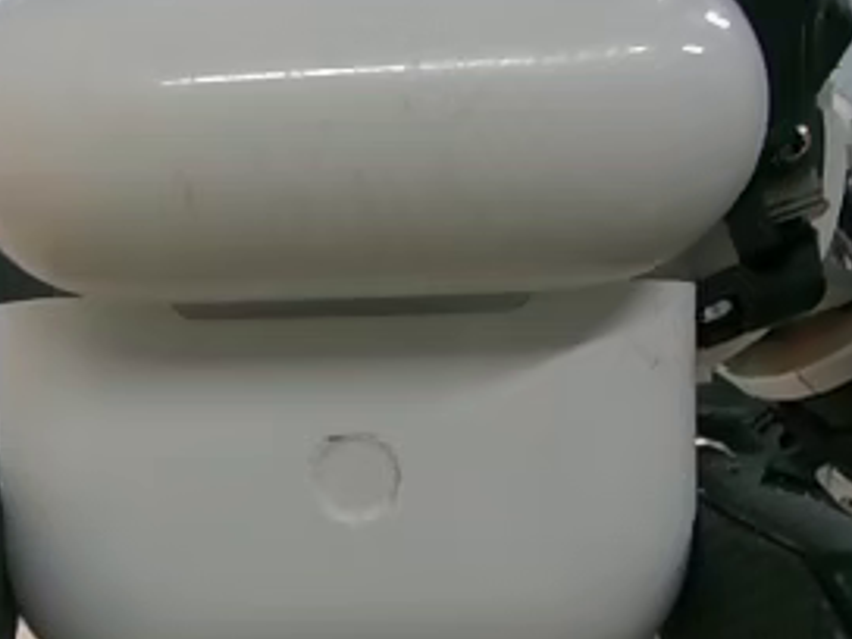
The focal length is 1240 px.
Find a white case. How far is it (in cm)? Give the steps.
Location: (349, 339)
Opposite edges: (3, 511), (695, 486)
Size in the image = sqrt((695 - 3)^2 + (511 - 486)^2) = 692 px
Actual size ≈ 4.9 cm
Distance = focal length * actual size / size in the image = 1240 * 4.9 / 692 = 8.8 cm
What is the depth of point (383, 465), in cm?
8.4
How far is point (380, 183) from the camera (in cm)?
7.3
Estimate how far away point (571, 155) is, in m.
0.072
